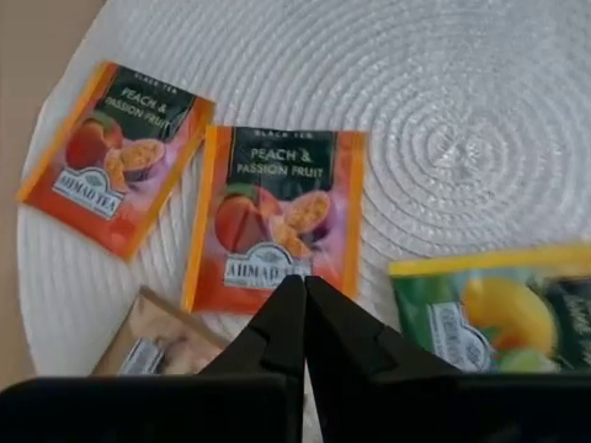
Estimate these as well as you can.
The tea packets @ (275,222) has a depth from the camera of 0.153 m.
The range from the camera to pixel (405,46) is 0.170 m.
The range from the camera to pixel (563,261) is 0.140 m.
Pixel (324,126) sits 0.164 m from the camera.
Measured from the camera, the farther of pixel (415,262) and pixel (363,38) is pixel (363,38).
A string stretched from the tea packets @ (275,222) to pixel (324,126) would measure 0.045 m.
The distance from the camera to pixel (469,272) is 0.141 m.
